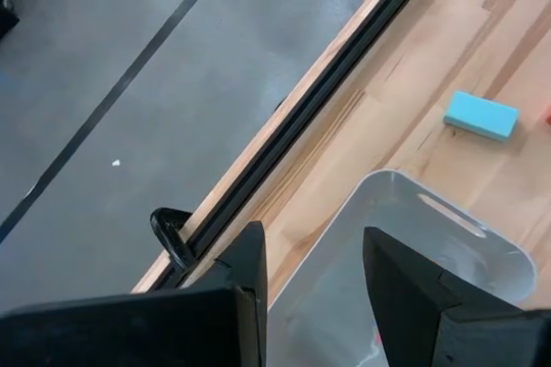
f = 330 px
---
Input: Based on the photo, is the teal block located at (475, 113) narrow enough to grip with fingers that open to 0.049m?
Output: Yes
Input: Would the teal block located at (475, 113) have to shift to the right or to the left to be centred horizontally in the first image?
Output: Left
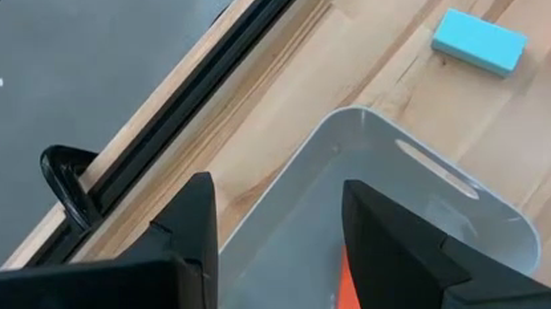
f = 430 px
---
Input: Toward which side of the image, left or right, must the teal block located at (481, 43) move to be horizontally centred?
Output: Left
